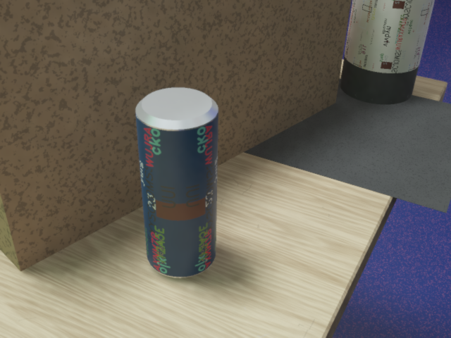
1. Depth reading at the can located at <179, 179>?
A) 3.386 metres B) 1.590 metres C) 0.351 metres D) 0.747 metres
C
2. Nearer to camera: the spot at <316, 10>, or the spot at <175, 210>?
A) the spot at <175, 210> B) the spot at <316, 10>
A
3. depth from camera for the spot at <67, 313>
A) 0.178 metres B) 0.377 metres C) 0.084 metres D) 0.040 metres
B
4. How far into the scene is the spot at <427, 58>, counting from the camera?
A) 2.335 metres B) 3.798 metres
A
